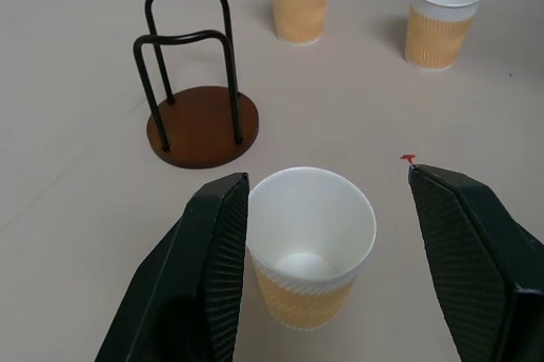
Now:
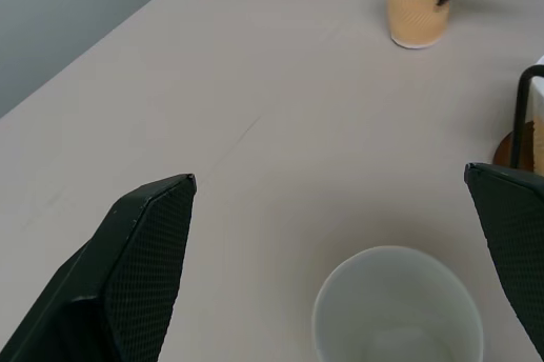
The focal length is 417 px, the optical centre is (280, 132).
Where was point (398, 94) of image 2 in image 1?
[285, 80]
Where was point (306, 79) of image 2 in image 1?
[199, 64]
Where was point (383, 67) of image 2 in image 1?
[271, 59]
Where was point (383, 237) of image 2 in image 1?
hidden
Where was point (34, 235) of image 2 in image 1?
out of view
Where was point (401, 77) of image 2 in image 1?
[287, 67]
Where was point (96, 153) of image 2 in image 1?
out of view
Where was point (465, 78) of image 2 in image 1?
[340, 71]
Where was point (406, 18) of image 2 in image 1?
[292, 17]
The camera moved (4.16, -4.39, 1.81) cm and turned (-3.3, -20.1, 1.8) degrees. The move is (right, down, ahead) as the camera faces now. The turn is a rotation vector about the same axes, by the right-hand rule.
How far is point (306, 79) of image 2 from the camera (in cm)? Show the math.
In image 1: (199, 64)
Lens distortion: small
Without the rotation = (199, 64) rotated by (3.3, 20.1, -1.8) degrees = (344, 40)
Disparity in y = 40 - 79 = -39 px
Pixels from centre = 40 - 132 = -92 px
Depth = (focal length * move down - pixels from centre * move ahead) / disparity = (417 * (-4.39) - (-92) * 1.81) / (-39) = (-1830.63 - (-166.52)) / (-39) = -1664.11 / (-39) = 42.7 cm
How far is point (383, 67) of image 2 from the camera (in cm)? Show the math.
In image 1: (271, 59)
Lens distortion: small
Without the rotation = (271, 59) rotated by (3.3, 20.1, -1.8) degrees = (420, 27)
Disparity in y = 27 - 67 = -40 px
Pixels from centre = 27 - 132 = -105 px
Depth = (focal length * move down - pixels from centre * move ahead) / disparity = (417 * (-4.39) - (-105) * 1.81) / (-40) = (-1830.63 - (-190.05)) / (-40) = -1640.58 / (-40) = 41.0 cm
